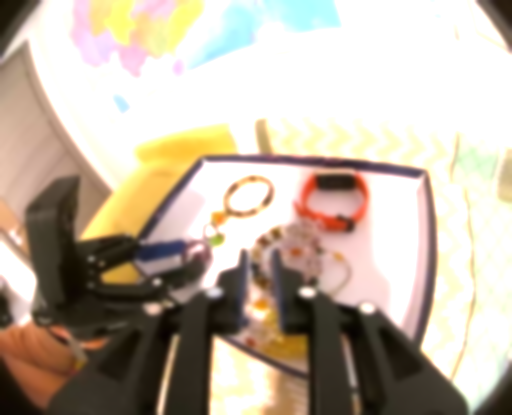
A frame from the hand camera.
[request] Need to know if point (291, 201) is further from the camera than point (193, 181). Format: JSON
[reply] {"value": false}
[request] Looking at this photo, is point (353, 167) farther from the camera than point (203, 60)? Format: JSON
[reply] {"value": false}
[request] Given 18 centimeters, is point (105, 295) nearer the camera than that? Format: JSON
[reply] {"value": true}
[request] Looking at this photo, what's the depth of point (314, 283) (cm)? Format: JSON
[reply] {"value_cm": 13.8}
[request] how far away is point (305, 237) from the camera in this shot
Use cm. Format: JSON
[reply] {"value_cm": 15.4}
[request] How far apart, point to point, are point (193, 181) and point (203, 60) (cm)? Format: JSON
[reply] {"value_cm": 19.8}
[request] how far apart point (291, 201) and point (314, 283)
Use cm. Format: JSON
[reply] {"value_cm": 9.1}
